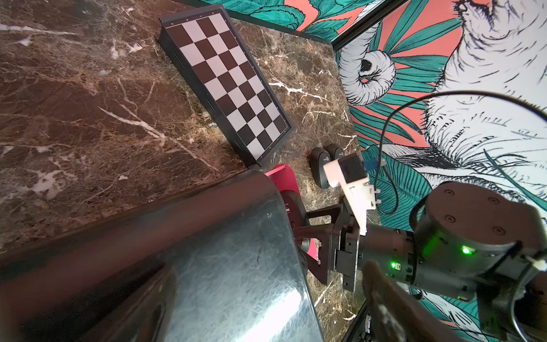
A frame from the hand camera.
- Tell me the sideways offset of the chessboard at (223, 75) relative to the end effector.
1: 7.4 centimeters to the right
2: 7.4 centimeters to the left
- 2
- Tell me the sideways offset of the black mouse at (318, 159) relative to the end effector.
1: 11.7 centimeters to the right
2: 11.7 centimeters to the left
- 1
- How far to go forward till I'm level with the chessboard?
1: 28.1 centimeters
2: 13.3 centimeters
3: 59.1 centimeters
4: 124.4 centimeters
- 1
- Estimate the camera's range to the black mouse at (318, 159).
1: 96.7 centimeters
2: 45.1 centimeters
3: 444.1 centimeters
4: 207.2 centimeters
- 2
- up or down in the cam view to aim at the chessboard
1: down
2: up
- 2
